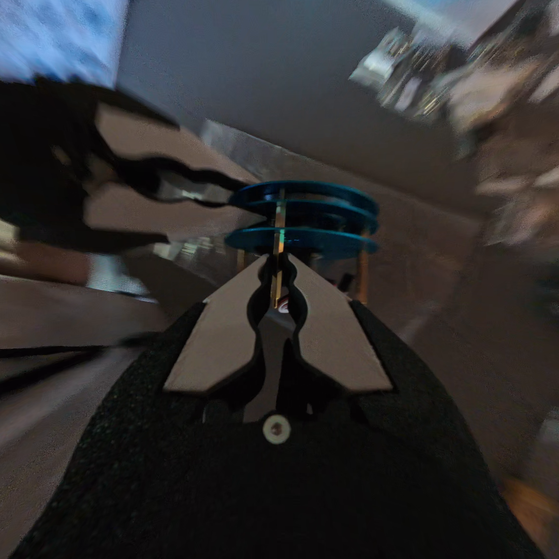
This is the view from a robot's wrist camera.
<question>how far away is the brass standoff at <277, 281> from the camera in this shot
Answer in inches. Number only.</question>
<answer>5.5</answer>
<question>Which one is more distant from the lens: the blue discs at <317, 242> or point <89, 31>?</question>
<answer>point <89, 31></answer>
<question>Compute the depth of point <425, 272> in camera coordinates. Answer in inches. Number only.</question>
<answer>8.7</answer>
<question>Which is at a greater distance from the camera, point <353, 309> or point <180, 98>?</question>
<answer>point <180, 98></answer>
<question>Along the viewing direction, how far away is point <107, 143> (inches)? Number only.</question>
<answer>5.1</answer>
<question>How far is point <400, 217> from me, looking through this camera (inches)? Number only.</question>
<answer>9.1</answer>
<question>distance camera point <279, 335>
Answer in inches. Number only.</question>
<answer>10.1</answer>
